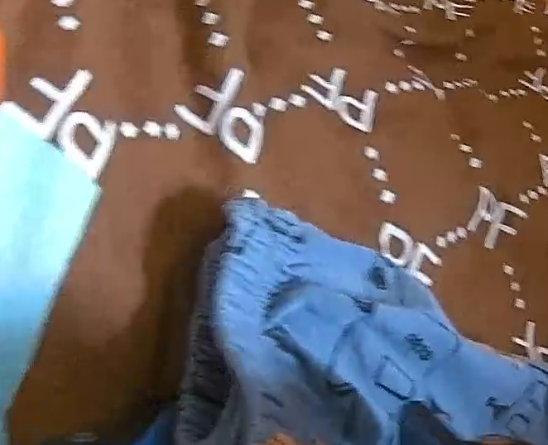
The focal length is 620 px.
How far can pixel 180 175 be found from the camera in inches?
7.30

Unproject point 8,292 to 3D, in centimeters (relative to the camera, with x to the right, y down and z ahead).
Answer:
(-5.7, 1.4, 12.4)

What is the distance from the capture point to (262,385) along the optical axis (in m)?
0.142

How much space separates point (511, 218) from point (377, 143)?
90 mm

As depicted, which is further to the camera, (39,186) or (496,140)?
(496,140)

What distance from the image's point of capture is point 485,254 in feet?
0.911

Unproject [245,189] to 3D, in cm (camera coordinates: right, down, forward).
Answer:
(-0.9, -1.1, 20.1)

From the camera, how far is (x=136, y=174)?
168mm

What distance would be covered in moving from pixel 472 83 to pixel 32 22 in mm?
254

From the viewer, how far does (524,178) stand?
0.304 metres

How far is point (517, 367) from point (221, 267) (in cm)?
13.0

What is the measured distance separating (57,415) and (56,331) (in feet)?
0.062

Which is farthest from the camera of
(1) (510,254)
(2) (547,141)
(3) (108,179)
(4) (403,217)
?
(2) (547,141)

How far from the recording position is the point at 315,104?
0.235 meters

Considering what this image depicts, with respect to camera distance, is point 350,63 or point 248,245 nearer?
point 248,245

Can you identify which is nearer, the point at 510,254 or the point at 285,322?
the point at 285,322

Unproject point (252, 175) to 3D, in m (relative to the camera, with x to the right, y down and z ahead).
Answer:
(-0.007, -0.016, 0.204)

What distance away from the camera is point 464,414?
0.667 ft

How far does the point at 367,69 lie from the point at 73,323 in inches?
7.02

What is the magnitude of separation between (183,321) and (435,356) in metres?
0.082

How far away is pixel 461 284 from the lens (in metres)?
0.261

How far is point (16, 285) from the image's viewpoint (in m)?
0.126

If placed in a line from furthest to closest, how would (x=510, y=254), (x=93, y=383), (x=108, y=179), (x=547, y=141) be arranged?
(x=547, y=141), (x=510, y=254), (x=108, y=179), (x=93, y=383)
